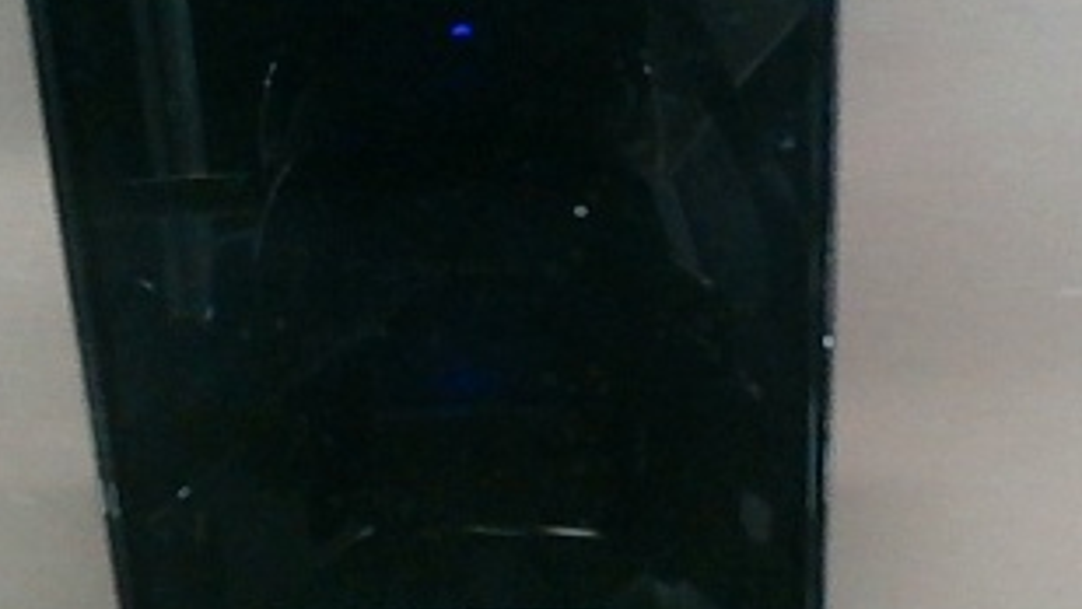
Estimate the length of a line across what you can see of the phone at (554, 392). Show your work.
Real span ~ 6.9 cm
Endpoints: (89, 392), (828, 392)
Span in the image = 828 - 89 = 739 px
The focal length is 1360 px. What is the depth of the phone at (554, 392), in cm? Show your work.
Depth = focal length * real span / span in the image = 1360 * 6.9 / 739 = 12.7 cm
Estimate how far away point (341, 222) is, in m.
0.12
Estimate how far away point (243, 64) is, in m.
0.12
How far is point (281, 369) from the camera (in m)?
0.12
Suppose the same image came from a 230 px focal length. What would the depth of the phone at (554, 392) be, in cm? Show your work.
Depth = focal length * real span / span in the image = 230 * 6.9 / 739 = 2.1 cm
